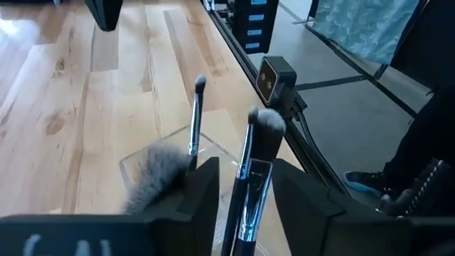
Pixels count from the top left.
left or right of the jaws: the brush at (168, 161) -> left
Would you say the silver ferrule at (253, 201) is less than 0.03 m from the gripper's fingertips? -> yes
